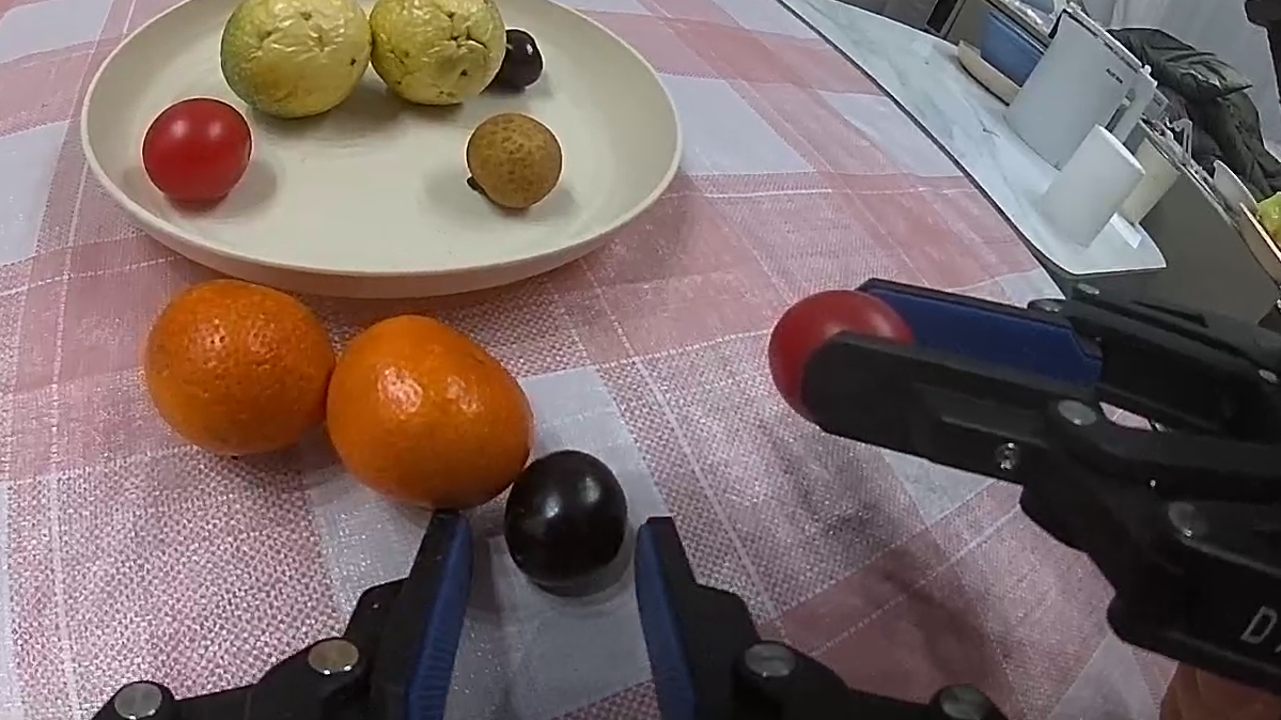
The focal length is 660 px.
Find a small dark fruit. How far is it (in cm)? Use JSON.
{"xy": [566, 515], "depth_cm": 11.6}
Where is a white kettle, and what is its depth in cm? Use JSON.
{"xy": [1071, 91], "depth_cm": 64.4}
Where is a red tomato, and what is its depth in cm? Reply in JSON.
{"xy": [198, 144], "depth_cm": 15.0}
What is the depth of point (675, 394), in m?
0.169
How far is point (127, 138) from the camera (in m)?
0.167
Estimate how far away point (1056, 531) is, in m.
0.078
